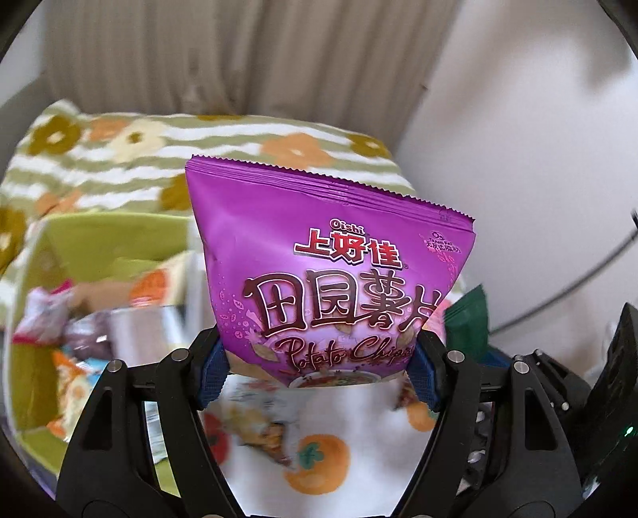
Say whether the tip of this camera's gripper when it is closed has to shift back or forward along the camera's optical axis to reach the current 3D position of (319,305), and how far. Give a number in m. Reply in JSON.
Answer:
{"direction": "back", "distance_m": 0.047}

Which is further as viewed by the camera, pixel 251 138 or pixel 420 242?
pixel 251 138

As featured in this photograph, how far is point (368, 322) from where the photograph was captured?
8.4 cm

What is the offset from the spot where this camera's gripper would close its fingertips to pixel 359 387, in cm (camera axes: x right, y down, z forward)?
(6.1, 17.5, 18.9)

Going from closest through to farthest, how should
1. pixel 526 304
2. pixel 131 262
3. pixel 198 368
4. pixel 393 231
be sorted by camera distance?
pixel 198 368 → pixel 393 231 → pixel 131 262 → pixel 526 304

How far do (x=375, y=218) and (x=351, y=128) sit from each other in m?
1.327

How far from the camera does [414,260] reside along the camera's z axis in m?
0.089

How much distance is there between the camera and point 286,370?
88 millimetres

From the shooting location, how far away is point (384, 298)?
8.5 centimetres

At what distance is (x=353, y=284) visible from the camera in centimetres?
8.5

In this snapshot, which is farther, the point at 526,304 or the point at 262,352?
the point at 526,304

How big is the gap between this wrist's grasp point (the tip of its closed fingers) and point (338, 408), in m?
0.257

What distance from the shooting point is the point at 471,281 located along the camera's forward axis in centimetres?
85.4

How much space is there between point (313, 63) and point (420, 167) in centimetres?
75.9

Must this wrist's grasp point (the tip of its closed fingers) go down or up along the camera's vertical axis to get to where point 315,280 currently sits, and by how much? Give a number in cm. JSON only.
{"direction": "up", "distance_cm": 2.3}

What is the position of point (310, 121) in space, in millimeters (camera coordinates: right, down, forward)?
(-43, -664, 1193)

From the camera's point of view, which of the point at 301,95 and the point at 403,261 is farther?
the point at 301,95

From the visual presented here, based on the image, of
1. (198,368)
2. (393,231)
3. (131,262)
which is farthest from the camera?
(131,262)

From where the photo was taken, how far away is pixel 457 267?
92mm

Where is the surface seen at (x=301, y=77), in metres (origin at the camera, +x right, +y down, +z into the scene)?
(-0.082, -0.808, 0.976)

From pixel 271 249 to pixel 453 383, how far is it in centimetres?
7.7

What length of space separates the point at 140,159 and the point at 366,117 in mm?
1116

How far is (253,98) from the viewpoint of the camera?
3.408ft

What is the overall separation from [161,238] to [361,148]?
1.080 meters

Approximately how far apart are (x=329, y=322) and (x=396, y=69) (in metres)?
1.321

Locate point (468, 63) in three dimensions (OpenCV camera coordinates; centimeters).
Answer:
(70.5, -85.5, 75.0)

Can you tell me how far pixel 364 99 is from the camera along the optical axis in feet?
3.623
